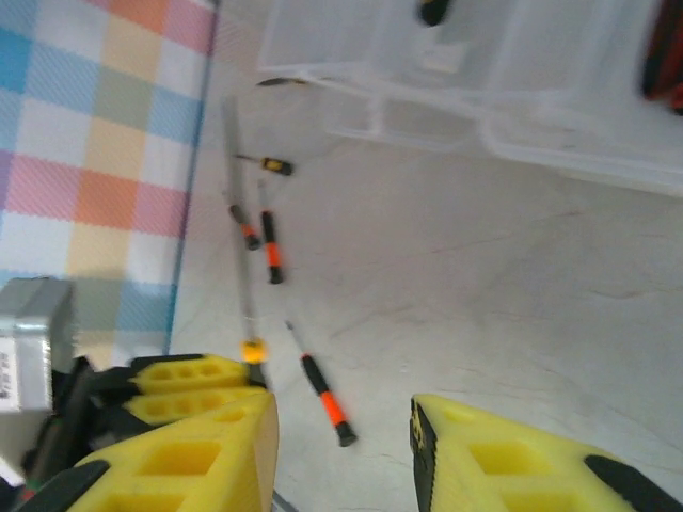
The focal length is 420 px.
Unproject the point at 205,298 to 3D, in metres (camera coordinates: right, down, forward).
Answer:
(-0.195, 0.061, 0.623)

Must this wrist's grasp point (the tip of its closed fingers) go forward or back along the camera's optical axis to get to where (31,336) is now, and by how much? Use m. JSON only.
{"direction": "forward", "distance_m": 0.057}

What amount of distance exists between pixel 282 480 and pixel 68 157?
1.915 ft

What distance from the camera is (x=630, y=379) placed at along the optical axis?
0.687 feet

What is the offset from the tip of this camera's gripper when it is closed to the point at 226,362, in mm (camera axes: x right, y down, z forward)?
(-61, 22, 135)

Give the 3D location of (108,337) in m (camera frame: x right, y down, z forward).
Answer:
(-0.389, 0.137, 0.710)

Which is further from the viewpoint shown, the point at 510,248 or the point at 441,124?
the point at 441,124

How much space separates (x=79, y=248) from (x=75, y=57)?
0.991 feet

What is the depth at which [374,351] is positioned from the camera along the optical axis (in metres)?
0.35

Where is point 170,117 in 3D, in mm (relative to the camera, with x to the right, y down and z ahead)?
(-300, -252, 753)

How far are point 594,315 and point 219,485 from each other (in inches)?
9.04

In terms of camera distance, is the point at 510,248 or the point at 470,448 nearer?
the point at 470,448

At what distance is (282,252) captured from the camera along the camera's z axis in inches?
18.70

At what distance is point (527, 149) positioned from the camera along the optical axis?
19.0 cm

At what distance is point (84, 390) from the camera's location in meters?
0.20

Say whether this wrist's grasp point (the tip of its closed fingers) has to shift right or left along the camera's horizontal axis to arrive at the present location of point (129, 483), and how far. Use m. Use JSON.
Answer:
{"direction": "left", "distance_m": 0.030}

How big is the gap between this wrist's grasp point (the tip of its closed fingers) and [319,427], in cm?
31.8

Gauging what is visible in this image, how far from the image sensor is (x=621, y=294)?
0.22 m

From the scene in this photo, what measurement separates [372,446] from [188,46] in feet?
2.47

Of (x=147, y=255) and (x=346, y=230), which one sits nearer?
(x=346, y=230)

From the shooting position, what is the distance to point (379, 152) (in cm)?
37.3

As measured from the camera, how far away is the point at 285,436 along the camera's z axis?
42.5cm

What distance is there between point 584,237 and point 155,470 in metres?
0.24

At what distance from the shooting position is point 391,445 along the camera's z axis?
320 millimetres

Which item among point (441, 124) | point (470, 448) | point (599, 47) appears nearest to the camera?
point (470, 448)

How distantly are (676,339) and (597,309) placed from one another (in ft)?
0.12

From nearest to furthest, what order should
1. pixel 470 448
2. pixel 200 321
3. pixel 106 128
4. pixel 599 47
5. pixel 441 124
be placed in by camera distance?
pixel 470 448 → pixel 599 47 → pixel 441 124 → pixel 200 321 → pixel 106 128
